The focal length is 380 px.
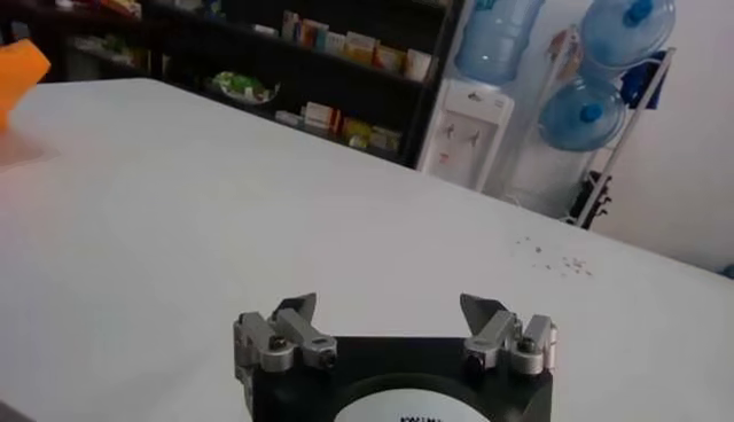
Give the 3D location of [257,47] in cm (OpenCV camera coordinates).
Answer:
(-61.7, -92.4, 205.3)

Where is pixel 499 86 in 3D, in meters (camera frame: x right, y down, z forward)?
(0.534, -0.537, 1.553)

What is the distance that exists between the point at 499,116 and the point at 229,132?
1.144m

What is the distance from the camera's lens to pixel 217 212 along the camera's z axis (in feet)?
1.445

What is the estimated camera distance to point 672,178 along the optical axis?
67.17 inches

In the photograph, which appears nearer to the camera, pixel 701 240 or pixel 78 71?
pixel 701 240

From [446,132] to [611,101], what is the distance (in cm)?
60.5

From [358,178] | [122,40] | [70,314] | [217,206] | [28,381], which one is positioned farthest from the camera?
[122,40]

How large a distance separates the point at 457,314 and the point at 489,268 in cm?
11.3

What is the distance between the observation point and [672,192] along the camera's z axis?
172.8 cm

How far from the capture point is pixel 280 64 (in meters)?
2.046

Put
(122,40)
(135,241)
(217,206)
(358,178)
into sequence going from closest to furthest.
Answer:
1. (135,241)
2. (217,206)
3. (358,178)
4. (122,40)

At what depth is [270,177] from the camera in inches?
21.77

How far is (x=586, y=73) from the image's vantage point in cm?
144.9

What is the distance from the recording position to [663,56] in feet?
4.272

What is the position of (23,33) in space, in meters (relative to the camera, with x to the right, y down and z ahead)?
(-2.170, -1.142, 2.347)

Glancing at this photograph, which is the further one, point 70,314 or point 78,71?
point 78,71

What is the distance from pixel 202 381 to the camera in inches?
10.15

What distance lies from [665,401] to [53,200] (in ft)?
2.070

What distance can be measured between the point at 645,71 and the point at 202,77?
2089mm

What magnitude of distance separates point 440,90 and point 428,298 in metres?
1.282

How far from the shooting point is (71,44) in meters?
2.235

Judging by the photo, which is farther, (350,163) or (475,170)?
(475,170)
